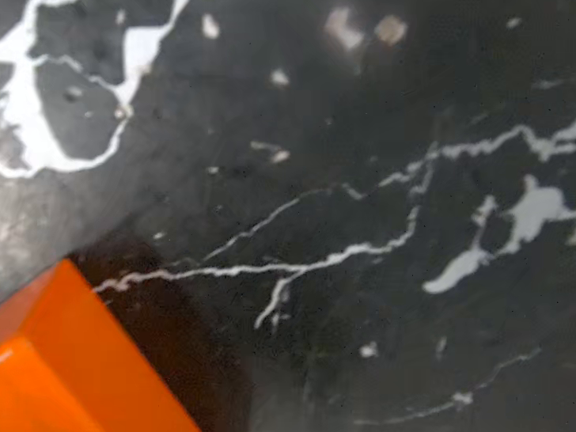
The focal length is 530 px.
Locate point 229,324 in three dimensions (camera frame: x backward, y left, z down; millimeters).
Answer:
(-100, 12, 19)

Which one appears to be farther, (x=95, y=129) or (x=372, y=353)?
(x=372, y=353)

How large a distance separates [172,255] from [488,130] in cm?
5.8

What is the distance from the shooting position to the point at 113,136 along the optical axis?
8.8 cm

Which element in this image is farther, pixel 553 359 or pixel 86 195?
pixel 553 359

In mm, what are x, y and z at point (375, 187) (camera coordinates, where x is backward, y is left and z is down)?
(-99, -14, -4)

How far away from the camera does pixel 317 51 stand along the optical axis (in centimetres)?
9.1

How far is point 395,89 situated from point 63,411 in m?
0.07

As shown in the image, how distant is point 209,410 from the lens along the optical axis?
0.10 meters

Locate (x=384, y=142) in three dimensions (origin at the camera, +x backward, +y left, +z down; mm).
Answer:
(-97, -15, -11)

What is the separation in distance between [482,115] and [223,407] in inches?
2.69

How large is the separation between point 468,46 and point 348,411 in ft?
0.22

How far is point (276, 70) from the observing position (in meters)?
0.09

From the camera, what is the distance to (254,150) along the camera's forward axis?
9.3 cm

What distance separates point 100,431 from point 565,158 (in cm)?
8.8

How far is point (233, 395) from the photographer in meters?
0.10

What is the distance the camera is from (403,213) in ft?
0.33

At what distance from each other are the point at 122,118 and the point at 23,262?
1.22 inches

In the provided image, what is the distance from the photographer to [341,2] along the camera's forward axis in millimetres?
90

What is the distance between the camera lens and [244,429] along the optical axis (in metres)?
0.11
